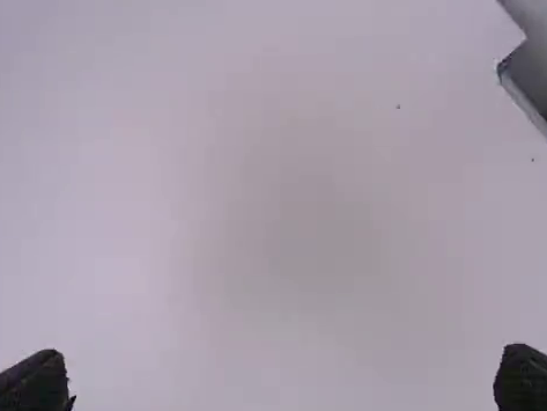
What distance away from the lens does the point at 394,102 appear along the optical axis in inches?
10.19

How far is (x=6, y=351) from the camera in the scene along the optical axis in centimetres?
24.3

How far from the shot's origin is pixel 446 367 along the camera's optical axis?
10.13 inches

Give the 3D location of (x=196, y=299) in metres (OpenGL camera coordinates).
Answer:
(-0.042, -0.051, -0.249)

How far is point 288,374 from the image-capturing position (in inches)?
9.91

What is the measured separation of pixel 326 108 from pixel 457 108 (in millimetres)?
77

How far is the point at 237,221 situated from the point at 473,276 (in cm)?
13.9

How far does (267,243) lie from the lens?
25.2 centimetres

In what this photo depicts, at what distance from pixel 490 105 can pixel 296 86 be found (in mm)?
115

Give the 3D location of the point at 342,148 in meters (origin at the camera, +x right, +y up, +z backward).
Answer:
(0.039, 0.032, -0.256)

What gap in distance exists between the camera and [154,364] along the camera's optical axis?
0.248 meters

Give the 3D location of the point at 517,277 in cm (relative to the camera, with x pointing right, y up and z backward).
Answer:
(14.3, -4.2, -26.1)

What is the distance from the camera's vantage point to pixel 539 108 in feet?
0.875

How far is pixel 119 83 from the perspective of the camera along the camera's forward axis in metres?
0.249

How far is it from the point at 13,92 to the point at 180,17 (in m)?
0.099

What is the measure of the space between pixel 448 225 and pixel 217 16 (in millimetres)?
176

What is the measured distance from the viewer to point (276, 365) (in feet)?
0.825

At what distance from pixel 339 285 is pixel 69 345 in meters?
0.150
